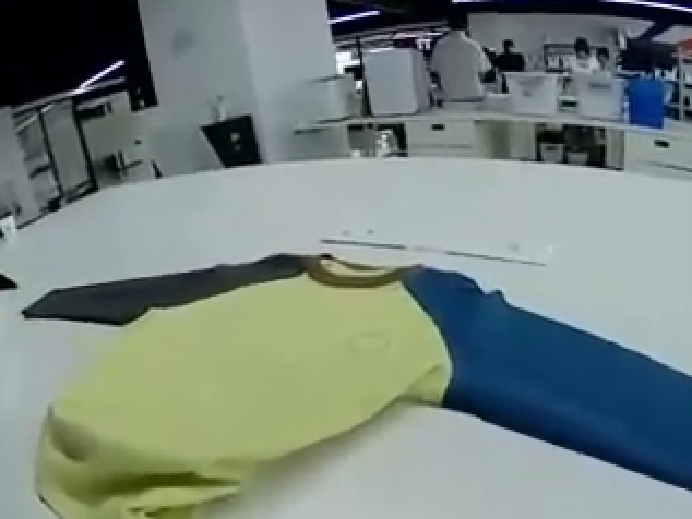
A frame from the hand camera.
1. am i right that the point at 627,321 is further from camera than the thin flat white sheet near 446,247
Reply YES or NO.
NO.
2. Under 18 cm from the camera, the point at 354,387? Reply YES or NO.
NO.
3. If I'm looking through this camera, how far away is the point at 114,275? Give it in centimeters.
64.0
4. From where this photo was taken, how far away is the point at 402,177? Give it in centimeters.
87.9
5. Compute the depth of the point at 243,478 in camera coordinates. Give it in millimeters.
229
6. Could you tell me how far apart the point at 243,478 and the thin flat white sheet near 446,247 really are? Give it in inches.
14.6
